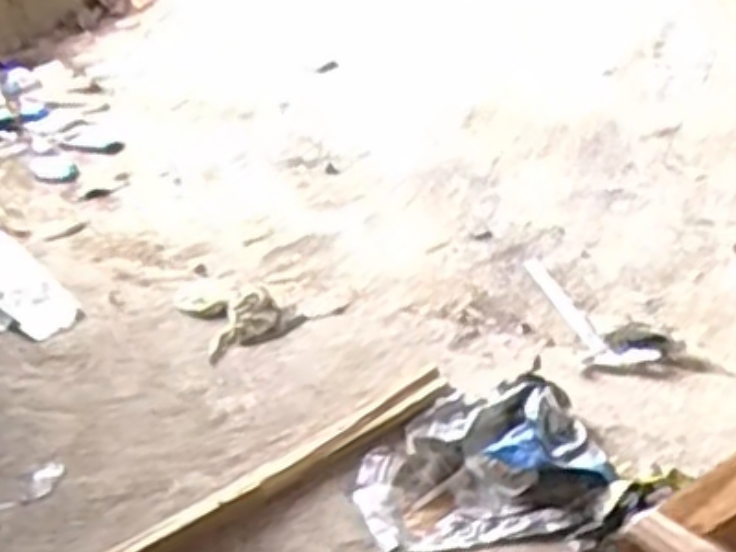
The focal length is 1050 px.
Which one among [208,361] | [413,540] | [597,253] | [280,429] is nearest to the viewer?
[413,540]

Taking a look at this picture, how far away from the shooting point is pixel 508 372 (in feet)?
4.727

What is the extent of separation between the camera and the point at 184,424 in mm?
1444

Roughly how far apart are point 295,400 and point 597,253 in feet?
2.014

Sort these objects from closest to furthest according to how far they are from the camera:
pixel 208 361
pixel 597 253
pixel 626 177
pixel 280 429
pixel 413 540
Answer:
pixel 413 540, pixel 280 429, pixel 208 361, pixel 597 253, pixel 626 177

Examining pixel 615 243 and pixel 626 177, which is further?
pixel 626 177

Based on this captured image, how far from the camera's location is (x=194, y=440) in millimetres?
1409

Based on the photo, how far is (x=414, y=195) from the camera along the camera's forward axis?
199.1 cm

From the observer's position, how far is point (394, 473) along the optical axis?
4.204 feet

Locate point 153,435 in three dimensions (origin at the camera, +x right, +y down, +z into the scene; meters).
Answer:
(-0.296, 0.220, 1.435)

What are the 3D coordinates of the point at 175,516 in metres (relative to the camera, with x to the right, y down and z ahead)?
(-0.232, 0.290, 1.251)

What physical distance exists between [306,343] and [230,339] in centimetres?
11.3

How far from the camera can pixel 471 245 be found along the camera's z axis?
184.2cm

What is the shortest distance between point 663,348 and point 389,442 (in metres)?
0.415

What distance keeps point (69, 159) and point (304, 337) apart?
850 millimetres

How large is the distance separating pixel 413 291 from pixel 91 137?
1.036 m

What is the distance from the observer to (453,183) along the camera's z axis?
6.647 ft

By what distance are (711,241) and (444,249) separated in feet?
1.459

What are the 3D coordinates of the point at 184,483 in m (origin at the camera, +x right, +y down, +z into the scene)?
(-0.234, 0.265, 1.327)

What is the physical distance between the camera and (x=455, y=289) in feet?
5.678

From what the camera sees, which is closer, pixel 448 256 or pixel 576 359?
pixel 576 359

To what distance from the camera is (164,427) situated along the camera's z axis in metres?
1.442

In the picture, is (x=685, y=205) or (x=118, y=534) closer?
(x=118, y=534)
